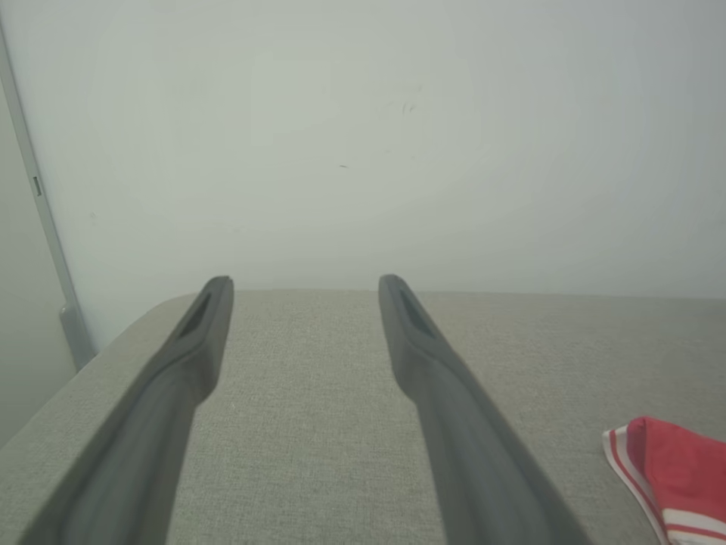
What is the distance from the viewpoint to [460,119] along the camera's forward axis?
61.2cm

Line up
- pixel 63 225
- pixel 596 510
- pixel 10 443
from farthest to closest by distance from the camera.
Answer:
pixel 63 225
pixel 10 443
pixel 596 510

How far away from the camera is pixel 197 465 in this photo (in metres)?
0.268

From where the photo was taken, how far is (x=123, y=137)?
24.59 inches

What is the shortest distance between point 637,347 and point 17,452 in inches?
23.47

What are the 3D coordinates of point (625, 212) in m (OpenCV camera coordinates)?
(0.442, -0.103, 0.666)

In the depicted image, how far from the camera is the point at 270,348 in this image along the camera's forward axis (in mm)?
401

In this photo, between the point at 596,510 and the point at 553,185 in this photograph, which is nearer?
the point at 596,510

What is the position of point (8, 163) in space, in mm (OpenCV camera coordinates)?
(-641, -197, 580)

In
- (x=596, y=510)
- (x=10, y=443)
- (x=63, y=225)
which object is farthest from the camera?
(x=63, y=225)

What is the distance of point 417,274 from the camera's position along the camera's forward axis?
2.335 feet

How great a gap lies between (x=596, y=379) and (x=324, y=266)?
18.35 inches

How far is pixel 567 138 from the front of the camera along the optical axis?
62.2cm

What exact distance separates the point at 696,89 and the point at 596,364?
1.692 feet

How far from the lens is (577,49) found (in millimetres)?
572

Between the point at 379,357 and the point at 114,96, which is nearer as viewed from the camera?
the point at 379,357

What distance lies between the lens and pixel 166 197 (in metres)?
0.668

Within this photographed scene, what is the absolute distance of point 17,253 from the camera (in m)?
0.612

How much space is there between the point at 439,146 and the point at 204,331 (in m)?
0.615

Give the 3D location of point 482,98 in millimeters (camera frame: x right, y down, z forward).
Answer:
(189, -276, 599)

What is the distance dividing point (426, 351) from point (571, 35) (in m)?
0.680

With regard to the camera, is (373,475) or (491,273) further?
(491,273)

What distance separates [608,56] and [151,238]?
0.847m
